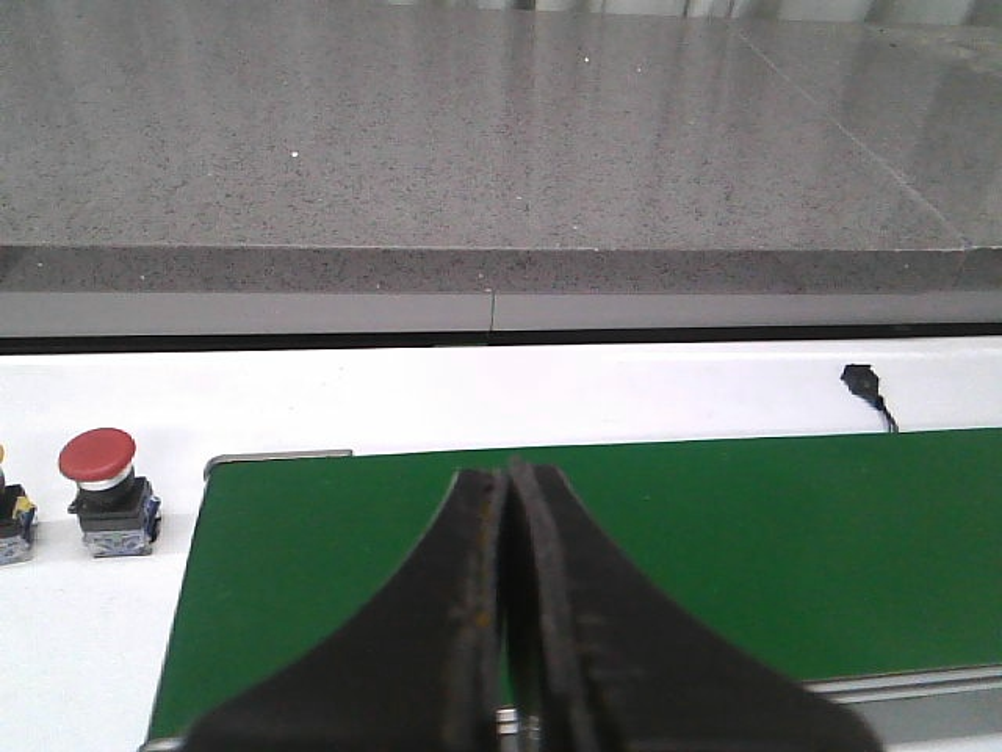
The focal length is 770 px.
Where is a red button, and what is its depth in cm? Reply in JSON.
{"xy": [99, 458], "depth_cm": 41.7}
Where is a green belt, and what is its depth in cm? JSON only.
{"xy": [658, 531], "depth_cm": 40.6}
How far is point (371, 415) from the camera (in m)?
0.56
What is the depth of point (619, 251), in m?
0.58
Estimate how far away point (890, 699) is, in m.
0.36
